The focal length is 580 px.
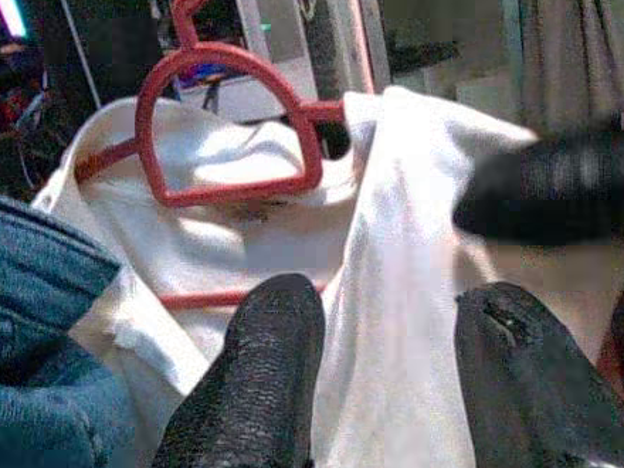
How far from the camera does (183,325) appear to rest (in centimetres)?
31.1

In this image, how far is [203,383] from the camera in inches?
2.71

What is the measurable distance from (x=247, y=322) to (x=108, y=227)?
227mm

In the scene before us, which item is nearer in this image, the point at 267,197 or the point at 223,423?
the point at 223,423

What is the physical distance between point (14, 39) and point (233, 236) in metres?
0.915

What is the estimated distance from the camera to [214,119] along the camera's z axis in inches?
11.72

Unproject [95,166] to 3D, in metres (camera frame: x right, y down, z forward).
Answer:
(-0.103, -0.032, 0.282)

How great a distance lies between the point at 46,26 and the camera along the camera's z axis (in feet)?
2.896

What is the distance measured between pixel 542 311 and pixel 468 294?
0.52 inches

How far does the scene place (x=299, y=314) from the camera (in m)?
0.083

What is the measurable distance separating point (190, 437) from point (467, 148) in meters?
0.175

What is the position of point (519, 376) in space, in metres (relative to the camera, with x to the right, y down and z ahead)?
(0.025, 0.017, 0.068)

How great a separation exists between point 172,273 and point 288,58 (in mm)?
1066

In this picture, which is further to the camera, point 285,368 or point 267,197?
point 267,197

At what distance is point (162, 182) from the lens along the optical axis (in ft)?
0.976

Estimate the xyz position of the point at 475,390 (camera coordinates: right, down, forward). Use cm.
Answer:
(2.4, 2.3, 8.3)

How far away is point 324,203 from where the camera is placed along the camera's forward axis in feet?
0.861

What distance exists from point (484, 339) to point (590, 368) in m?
0.015

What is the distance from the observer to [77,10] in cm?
89.1

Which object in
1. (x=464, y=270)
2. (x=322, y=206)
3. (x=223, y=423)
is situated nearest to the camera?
(x=223, y=423)

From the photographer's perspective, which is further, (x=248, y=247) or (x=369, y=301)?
(x=248, y=247)

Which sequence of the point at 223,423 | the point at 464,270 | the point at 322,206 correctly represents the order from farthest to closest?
the point at 322,206, the point at 464,270, the point at 223,423

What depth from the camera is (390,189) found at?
0.215 metres
